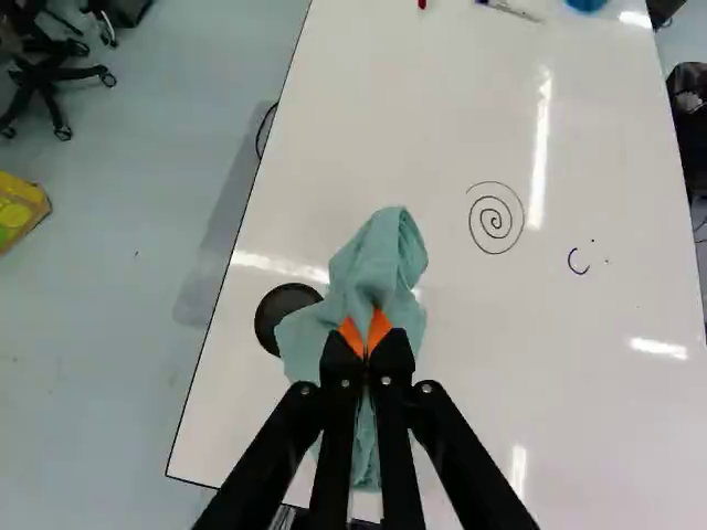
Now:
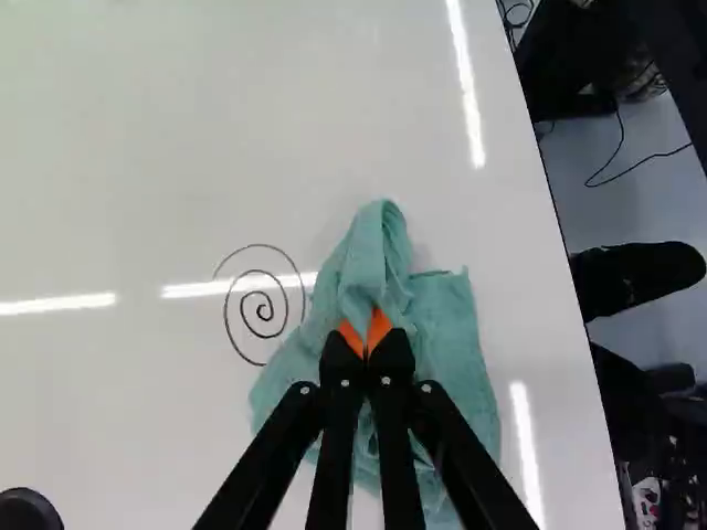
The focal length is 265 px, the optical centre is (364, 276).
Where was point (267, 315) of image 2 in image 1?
[497, 225]
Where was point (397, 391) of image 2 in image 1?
on the gripper
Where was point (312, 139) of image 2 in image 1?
[541, 132]
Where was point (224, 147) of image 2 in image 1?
[485, 121]
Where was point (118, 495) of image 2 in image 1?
hidden
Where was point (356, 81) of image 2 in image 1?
[574, 107]
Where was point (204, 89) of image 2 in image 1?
[477, 85]
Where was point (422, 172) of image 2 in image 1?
[609, 171]
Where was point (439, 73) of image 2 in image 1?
[626, 118]
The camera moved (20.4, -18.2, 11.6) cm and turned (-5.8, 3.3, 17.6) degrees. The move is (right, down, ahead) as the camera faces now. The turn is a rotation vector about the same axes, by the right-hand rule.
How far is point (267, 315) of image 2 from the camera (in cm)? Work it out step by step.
In image 1: (497, 225)
Lens distortion: small
Corrected for the turn = (497, 225) rotated by (5.8, -3.3, -17.6) degrees = (457, 162)
Parallax in x = 457 − 267 = 190 px
Pixels from centre = 457 − 364 = 93 px
Depth = (focal length × move right − pixels from centre × move ahead) ÷ parallax = (265 × 20.4 − 93 × 11.6) ÷ 190 = (5406 − 1078.8) ÷ 190 = 4327.2 ÷ 190 = 22.8 cm
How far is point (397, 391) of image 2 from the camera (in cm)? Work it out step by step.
In image 1: it moves with the camera, so can't triangulate
Depth by eye ≈ 12.4 cm
